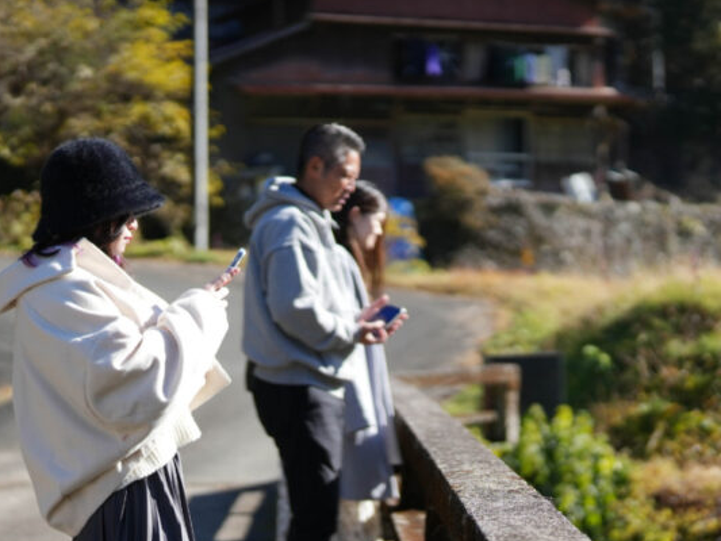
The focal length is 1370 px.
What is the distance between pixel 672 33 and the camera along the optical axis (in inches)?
1635

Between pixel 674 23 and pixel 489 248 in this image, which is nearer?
pixel 489 248

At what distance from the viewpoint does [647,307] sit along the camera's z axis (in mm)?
14404

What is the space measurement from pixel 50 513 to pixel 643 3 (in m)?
40.0

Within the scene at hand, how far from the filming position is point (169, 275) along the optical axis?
73.1 feet

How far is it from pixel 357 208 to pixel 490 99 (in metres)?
30.5

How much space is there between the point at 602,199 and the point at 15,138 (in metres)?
14.4

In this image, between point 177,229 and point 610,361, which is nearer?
point 610,361

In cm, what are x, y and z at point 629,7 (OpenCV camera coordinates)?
(785, -767, 3993)

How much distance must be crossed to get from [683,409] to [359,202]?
293 inches

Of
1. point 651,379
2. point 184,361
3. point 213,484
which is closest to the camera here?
point 184,361

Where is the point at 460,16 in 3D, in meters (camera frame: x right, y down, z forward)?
(2.61, -6.59, 35.78)

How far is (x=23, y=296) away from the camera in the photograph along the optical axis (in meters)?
3.25

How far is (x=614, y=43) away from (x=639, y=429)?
3293 cm

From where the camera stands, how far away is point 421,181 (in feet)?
115

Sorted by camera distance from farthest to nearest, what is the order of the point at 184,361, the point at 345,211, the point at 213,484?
1. the point at 213,484
2. the point at 345,211
3. the point at 184,361

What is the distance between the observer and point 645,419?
12410 mm

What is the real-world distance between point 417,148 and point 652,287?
21047 mm

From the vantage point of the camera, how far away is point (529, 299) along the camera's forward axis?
67.5 ft

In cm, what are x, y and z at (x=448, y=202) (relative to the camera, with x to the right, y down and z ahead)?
(190, -147, 2953)

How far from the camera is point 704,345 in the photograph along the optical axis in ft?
43.4

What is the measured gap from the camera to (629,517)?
32.6 ft

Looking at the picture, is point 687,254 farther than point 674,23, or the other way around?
point 674,23
